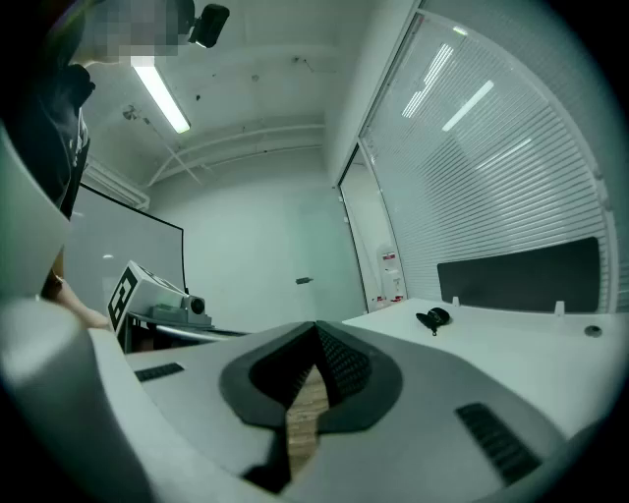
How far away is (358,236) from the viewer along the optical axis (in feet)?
7.470

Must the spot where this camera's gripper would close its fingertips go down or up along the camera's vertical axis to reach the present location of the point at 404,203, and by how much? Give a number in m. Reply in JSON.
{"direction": "up", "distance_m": 0.400}

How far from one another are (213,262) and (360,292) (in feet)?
6.996

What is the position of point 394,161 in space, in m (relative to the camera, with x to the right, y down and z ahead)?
(0.606, -0.679, 0.935)

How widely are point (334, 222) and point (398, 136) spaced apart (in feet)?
4.528

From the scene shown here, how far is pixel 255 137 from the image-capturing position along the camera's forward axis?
6.783 feet

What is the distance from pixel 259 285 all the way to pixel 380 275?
1.824m

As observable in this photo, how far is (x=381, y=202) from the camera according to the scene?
1201 mm

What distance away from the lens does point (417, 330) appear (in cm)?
53.9

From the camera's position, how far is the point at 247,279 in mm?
1905

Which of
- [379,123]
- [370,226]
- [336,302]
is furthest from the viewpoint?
[370,226]

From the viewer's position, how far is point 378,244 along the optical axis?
7.605ft

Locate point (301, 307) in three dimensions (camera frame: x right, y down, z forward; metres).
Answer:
(-0.169, 0.738, 1.855)

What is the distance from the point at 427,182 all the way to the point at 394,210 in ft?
1.217

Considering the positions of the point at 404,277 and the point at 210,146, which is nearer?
the point at 404,277

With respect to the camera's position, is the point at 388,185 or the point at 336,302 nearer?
the point at 388,185

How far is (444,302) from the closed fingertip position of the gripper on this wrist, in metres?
0.984

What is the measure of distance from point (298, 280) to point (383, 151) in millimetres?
1686

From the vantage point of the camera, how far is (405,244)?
1.014 m

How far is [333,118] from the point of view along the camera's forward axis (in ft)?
5.551

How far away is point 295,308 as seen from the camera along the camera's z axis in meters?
1.851

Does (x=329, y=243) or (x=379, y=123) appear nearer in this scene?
(x=379, y=123)

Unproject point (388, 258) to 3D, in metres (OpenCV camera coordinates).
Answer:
(1.155, 0.114, 2.151)

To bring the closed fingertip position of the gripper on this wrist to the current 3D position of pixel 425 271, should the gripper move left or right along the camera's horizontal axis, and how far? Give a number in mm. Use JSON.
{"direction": "right", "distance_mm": 746}

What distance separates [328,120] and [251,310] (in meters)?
3.070

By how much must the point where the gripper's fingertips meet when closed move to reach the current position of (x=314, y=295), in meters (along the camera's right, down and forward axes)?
(0.017, 0.519, 1.783)

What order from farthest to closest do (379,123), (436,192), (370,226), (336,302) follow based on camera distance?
(370,226)
(336,302)
(379,123)
(436,192)
